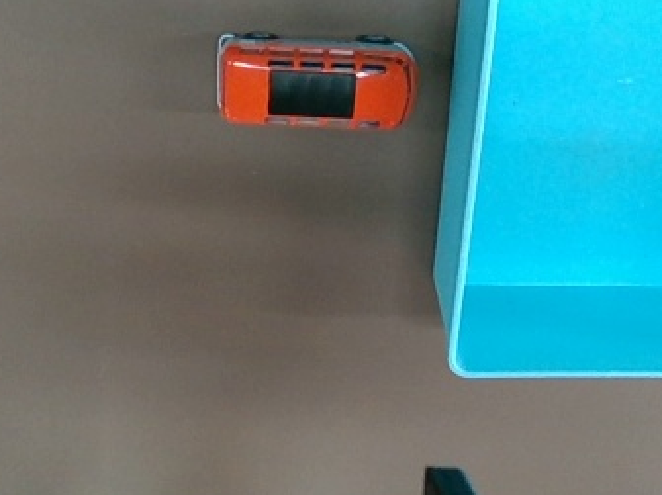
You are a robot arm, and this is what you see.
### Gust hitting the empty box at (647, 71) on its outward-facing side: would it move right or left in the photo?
left

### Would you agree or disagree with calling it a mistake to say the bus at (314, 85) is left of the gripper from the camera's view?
agree

